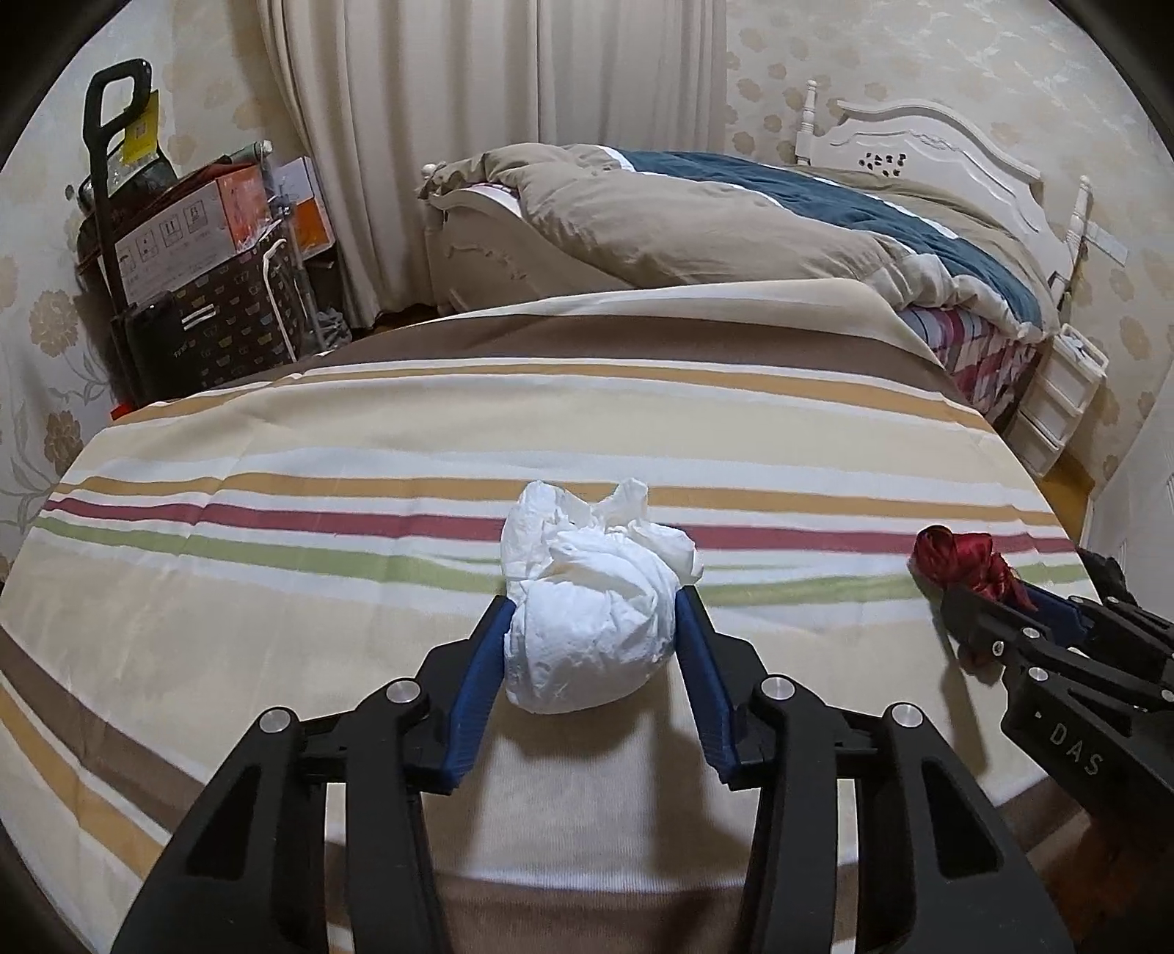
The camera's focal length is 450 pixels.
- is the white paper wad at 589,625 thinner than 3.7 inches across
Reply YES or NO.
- YES
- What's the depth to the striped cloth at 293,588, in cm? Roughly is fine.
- It's roughly 14 centimeters from the lens.
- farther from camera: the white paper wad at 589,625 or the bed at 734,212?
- My answer is the bed.
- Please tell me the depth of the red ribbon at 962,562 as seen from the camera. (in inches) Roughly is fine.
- 5 inches or so.
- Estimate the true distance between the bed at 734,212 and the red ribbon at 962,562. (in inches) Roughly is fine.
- ~16 inches
